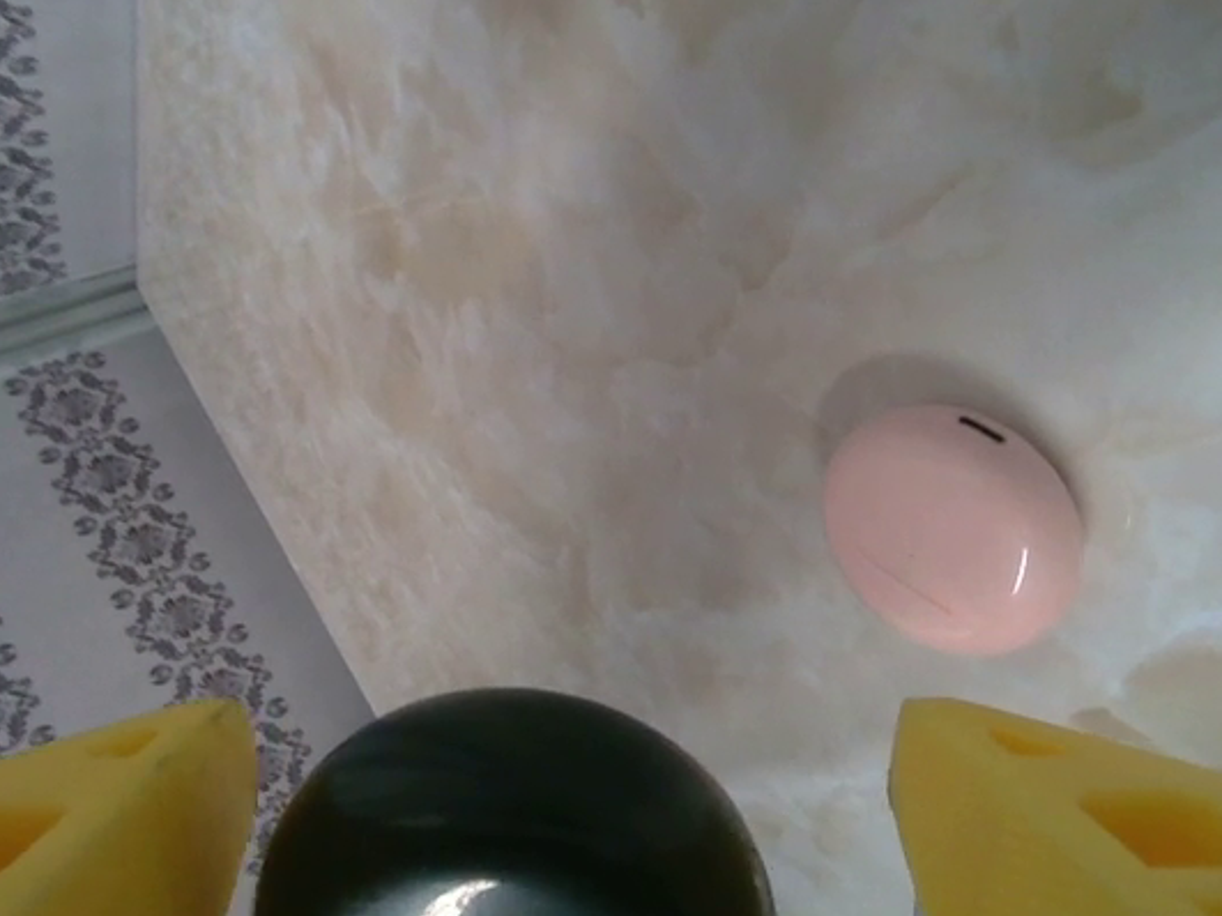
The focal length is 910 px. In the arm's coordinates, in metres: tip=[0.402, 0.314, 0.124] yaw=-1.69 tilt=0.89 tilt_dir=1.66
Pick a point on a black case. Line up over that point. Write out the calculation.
Black case: pixel (516, 818)
Spot straight below the gripper: (575, 743)
Offset right in the image ~ 0.009 m (as if seen from straight overhead; perspective puts the point's pixel left of the landing spot)
Offset up in the image ~ 0.013 m (as if seen from straight overhead; perspective puts the point's pixel below the landing spot)
Image right, in the arm's axes = (cos(yaw), sin(yaw)) = (cos(-1.69), sin(-1.69)) = (-0.119, -0.993)
Image up, in the arm's axes = (-sin(yaw), cos(yaw)) = (0.993, -0.119)
Move = offset right * image right + offset up * image up = 0.009 * (-0.119, -0.993) + 0.013 * (0.993, -0.119) = (0.012, -0.010) m
Goal = tip + move = (0.402, 0.314) + (0.012, -0.010) = (0.414, 0.304) m
Length of the move = sqrt(0.012**2 + (-0.010)**2) = 0.016 m
Lined up already (within 0.02 m)? 0.016 < 0.02, so yes
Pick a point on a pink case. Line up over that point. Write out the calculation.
Pink case: pixel (953, 530)
Spot straight below the gripper: (575, 743)
Offset right in the image ~ -0.005 m (as if seen from straight overhead; perspective puts the point's pixel right of the landing spot)
Offset up in the image ~ -0.029 m (as if seen from straight overhead; perspective puts the point's pixel above the landing spot)
Image right, in the arm's axes = (cos(yaw), sin(yaw)) = (cos(-1.69), sin(-1.69)) = (-0.119, -0.993)
Image up, in the arm's axes = (-sin(yaw), cos(yaw)) = (0.993, -0.119)
Move = offset right * image right + offset up * image up = -0.005 * (-0.119, -0.993) + (-0.029) * (0.993, -0.119) = (-0.028, 0.008) m
Goal = tip + move = (0.402, 0.314) + (-0.028, 0.008) = (0.374, 0.322) m
Length of the move = sqrt((-0.028)**2 + 0.008**2) = 0.029 m
Lined up already (within 0.02 m)? 0.029 >= 0.02, so no
